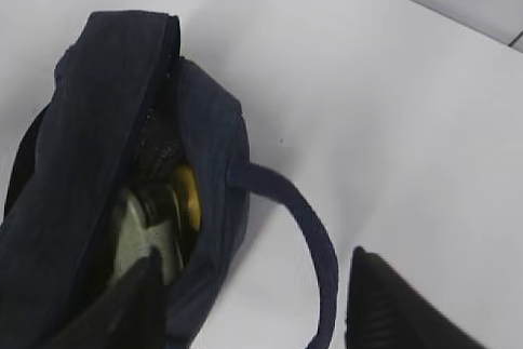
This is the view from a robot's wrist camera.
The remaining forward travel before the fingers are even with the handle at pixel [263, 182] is 14 cm.
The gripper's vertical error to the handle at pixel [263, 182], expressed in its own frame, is 4 cm down.
